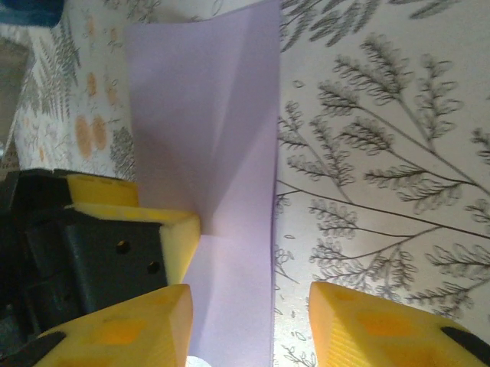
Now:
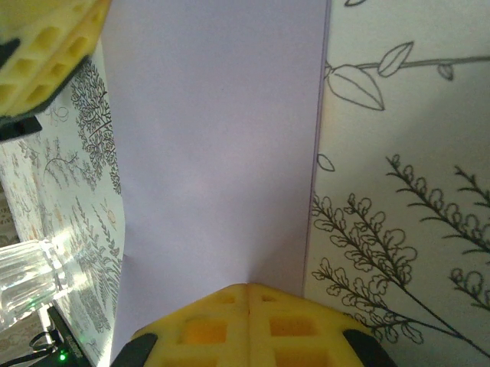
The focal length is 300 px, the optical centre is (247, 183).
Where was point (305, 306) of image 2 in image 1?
on the gripper
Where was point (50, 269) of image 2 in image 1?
hidden
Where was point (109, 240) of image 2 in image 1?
hidden
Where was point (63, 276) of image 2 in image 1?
hidden
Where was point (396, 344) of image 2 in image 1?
moved
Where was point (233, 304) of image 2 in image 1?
on the gripper
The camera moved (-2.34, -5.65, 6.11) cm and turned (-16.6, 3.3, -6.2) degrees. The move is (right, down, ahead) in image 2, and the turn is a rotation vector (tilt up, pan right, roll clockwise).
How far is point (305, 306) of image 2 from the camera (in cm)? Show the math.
Match in image 1: it moves with the camera, so can't triangulate
Estimated depth ≈ 7.3 cm
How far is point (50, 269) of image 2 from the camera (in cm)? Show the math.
Match in image 1: hidden, so can't triangulate
Estimated depth ≈ 30.6 cm
